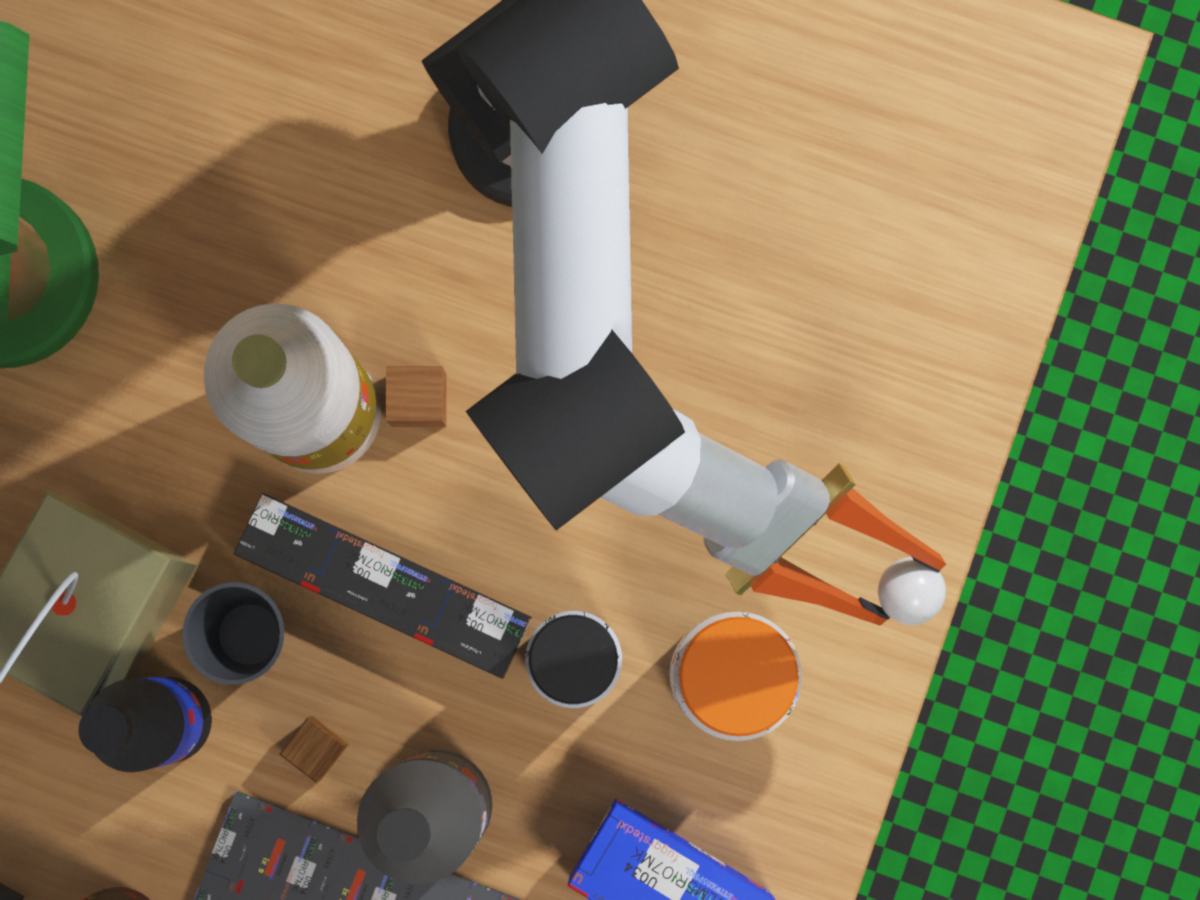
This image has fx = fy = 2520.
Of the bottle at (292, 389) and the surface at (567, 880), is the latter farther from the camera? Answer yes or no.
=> yes
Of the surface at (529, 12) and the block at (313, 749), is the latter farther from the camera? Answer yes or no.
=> yes
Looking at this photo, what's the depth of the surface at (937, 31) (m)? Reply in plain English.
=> The distance between the lens and the surface at (937, 31) is 1.80 m.
